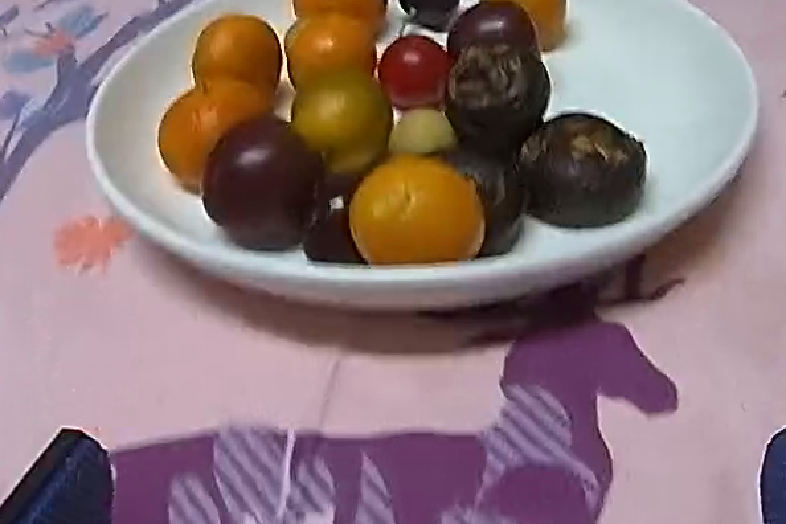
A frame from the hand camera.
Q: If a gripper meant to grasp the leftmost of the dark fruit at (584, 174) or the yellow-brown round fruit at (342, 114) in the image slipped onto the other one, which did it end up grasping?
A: the dark fruit
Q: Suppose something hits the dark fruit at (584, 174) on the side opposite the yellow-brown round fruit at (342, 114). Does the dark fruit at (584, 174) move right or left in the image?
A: left
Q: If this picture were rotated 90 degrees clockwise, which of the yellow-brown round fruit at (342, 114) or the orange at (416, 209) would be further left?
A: the orange
